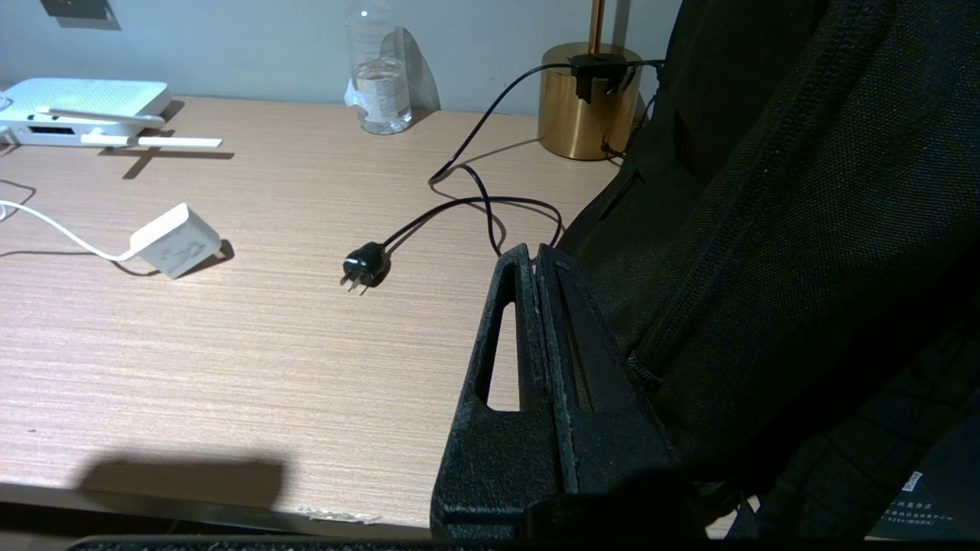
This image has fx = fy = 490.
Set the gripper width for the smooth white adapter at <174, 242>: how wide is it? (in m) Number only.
0.058
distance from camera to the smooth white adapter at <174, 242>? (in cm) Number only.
41.9
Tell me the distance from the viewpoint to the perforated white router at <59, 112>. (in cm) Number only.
56.7
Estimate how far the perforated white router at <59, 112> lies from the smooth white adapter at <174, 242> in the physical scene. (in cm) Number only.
32.4
